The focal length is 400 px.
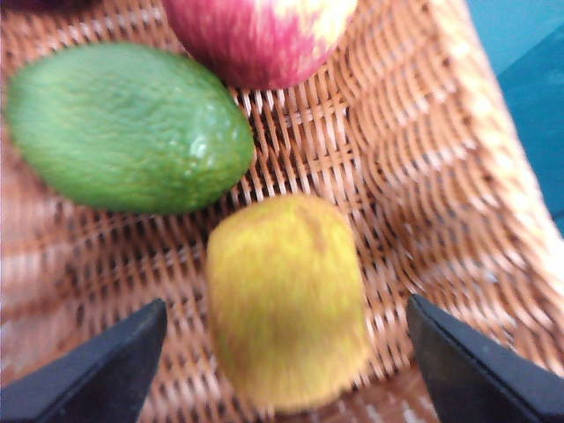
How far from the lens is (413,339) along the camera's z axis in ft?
0.383

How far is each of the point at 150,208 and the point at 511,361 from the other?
111mm

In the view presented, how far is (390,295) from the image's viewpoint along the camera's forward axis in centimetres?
17.3

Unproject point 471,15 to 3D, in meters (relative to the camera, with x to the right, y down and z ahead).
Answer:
(0.093, -0.101, 0.205)

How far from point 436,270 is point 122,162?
0.120 metres

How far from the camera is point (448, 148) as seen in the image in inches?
5.55

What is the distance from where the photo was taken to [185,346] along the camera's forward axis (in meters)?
0.163

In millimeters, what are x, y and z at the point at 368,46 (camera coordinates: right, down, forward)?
(32, -67, 163)

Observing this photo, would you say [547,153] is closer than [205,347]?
No

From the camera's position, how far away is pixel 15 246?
14.4cm

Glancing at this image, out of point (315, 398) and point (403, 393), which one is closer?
point (315, 398)

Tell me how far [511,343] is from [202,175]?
0.118 meters

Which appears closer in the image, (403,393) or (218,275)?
(218,275)

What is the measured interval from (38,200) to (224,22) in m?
0.101

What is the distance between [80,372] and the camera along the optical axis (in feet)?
0.268

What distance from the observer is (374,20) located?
0.517 feet

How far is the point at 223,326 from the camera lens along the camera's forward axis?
0.121 m

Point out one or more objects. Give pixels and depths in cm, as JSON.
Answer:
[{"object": "yellow-brown fruit", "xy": [286, 304], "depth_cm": 12.2}, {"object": "red-yellow apple", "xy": [256, 36], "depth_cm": 12.8}, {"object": "green fruit", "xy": [128, 128], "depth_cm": 12.2}]
